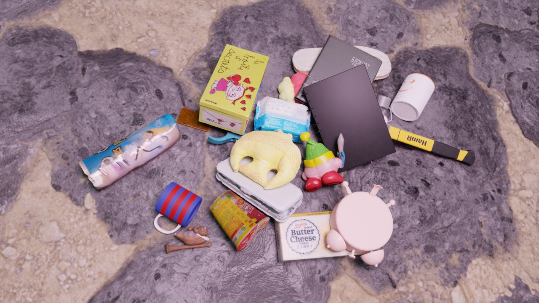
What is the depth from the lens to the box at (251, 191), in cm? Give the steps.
Edge pixels: (218, 162), (294, 210)
Physical size across the line of sight ~ 20.9 cm
Apparent size = sqrt((294 - 218)**2 + (210 - 162)**2) = 90 px
Focal length ~ 390 px
Distance from the camera = focal length * physical size / apparent size = 390 * 20.9 / 90 = 90.6 cm
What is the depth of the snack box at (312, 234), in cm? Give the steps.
Edge pixels: (277, 257), (350, 251)
Physical size across the line of sight ~ 16.9 cm
Apparent size = sqrt((350 - 277)**2 + (257 - 251)**2) = 73 px
Distance from the camera = focal length * physical size / apparent size = 390 * 16.9 / 73 = 90.3 cm
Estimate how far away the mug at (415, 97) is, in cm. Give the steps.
Edge pixels: (425, 74), (400, 118)
Physical size across the line of sight ~ 13.7 cm
Apparent size = sqrt((425 - 400)**2 + (118 - 74)**2) = 51 px
Distance from the camera = focal length * physical size / apparent size = 390 * 13.7 / 51 = 104.8 cm
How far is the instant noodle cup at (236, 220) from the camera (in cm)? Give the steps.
Edge pixels: (215, 199), (256, 235)
Physical size across the line of sight ~ 12.2 cm
Apparent size = sqrt((256 - 215)**2 + (235 - 199)**2) = 55 px
Distance from the camera = focal length * physical size / apparent size = 390 * 12.2 / 55 = 86.5 cm
